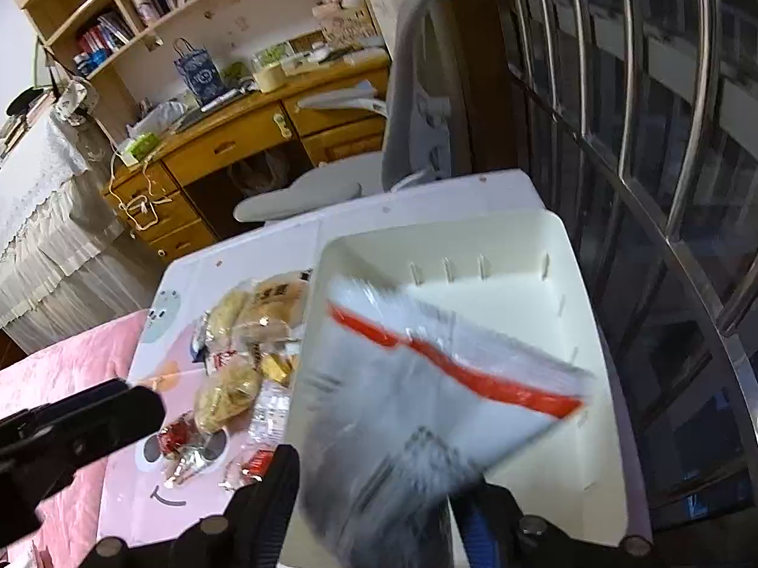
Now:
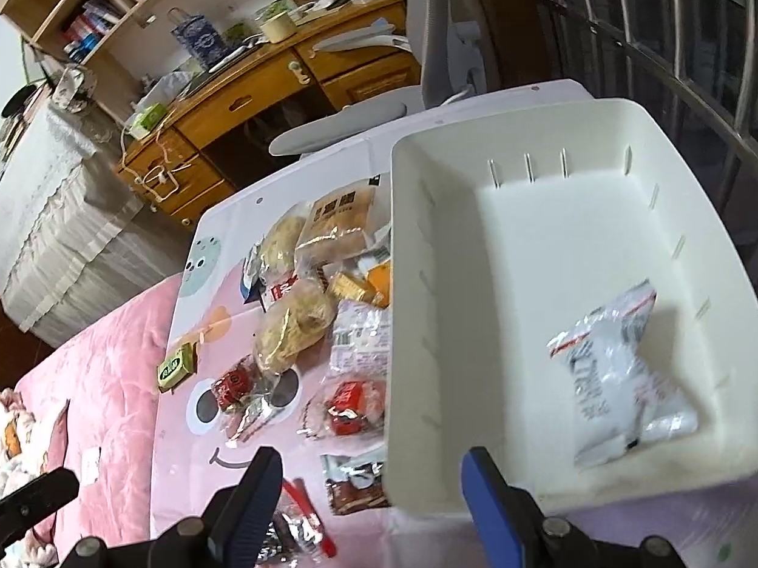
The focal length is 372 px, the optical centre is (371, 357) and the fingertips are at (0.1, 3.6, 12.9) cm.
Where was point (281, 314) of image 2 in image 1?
[216, 384]
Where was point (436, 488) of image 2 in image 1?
[316, 550]
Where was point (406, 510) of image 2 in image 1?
[288, 564]
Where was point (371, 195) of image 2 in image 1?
[299, 289]
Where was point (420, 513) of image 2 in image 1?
out of view
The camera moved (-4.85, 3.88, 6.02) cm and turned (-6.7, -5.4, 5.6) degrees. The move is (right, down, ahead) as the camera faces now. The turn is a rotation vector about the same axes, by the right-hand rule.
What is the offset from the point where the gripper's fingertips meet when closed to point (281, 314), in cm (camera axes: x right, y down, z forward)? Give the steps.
Match in image 1: (216, 384)
Lens distortion: too large to triangulate
Estimated depth ≈ 34.3 cm
Right of the camera ≈ -8.5 cm
Down from the camera ≈ -4.1 cm
Offset = (right, down, depth) − fingertips = (-8.5, -4.1, 34.3) − (0.1, 3.6, 12.9) = (-8.6, -7.7, 21.4) cm
Between the fingers? no
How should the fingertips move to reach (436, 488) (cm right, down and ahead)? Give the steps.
Match in image 1: (316, 550)
Lens distortion: too large to triangulate
Estimated depth ≈ 25.2 cm
Right of the camera ≈ 4.6 cm
Down from the camera ≈ 9.4 cm
Offset = (right, down, depth) − fingertips = (4.6, 9.4, 25.2) − (0.1, 3.6, 12.9) = (4.5, 5.8, 12.3) cm
Between the fingers? no
